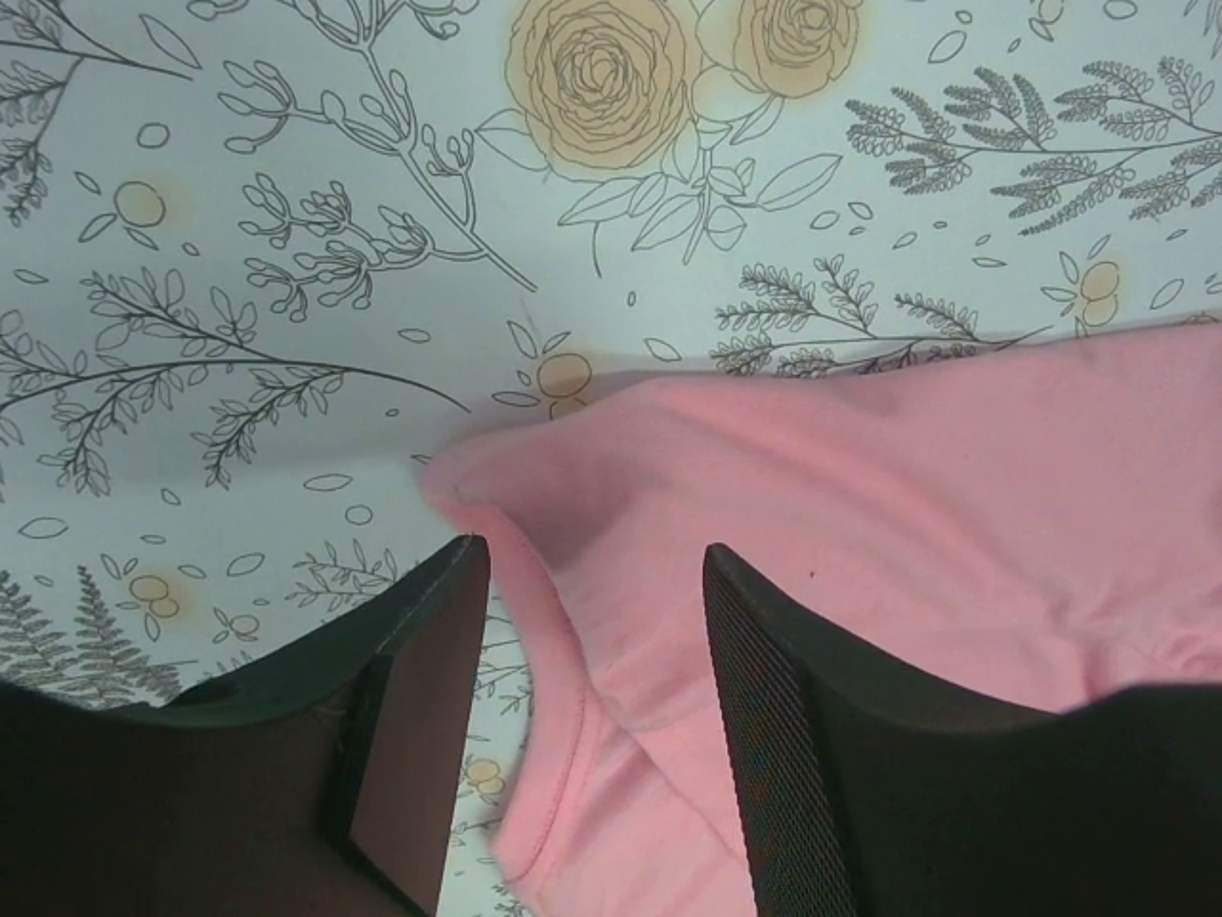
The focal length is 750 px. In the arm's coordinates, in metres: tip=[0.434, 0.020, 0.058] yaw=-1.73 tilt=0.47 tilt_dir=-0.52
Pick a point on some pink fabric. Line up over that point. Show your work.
Pink fabric: pixel (1003, 516)
Where the gripper would land: (567, 485)
Offset right in the image ≈ 0.126 m
Offset up in the image ≈ -0.024 m
Image right, in the arm's axes = (cos(yaw), sin(yaw)) = (cos(-1.73), sin(-1.73)) = (-0.159, -0.987)
Image up, in the arm's axes = (-sin(yaw), cos(yaw)) = (0.987, -0.159)
Move = offset right × image right + offset up × image up = 0.126 × (-0.159, -0.987) + (-0.024) × (0.987, -0.159) = (-0.044, -0.121) m
New position = tip + move = (0.434, 0.020) + (-0.044, -0.121) = (0.390, -0.101) m
Distance to move = √((-0.044)² + (-0.121)²) = 0.129 m
Lined up already (within 0.02 m)? 0.129 ≥ 0.02, so no
